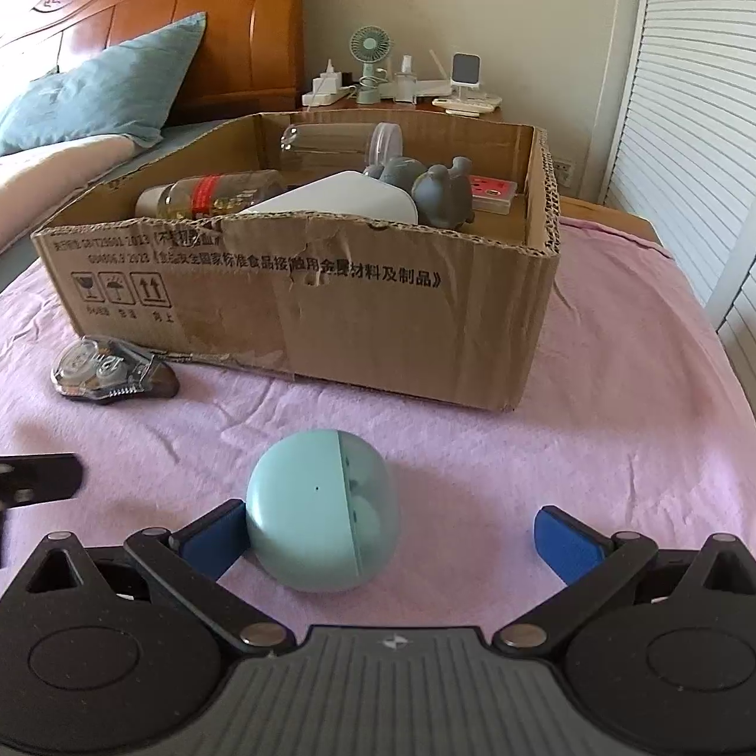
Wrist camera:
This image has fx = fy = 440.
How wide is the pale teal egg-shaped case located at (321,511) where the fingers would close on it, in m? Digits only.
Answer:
0.044
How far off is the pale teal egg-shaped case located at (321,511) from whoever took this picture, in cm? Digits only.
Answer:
11.6
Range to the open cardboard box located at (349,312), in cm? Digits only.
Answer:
15.6
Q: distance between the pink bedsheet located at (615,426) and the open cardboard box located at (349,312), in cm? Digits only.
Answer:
12.6
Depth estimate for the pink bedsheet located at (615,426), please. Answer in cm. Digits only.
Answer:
18.2
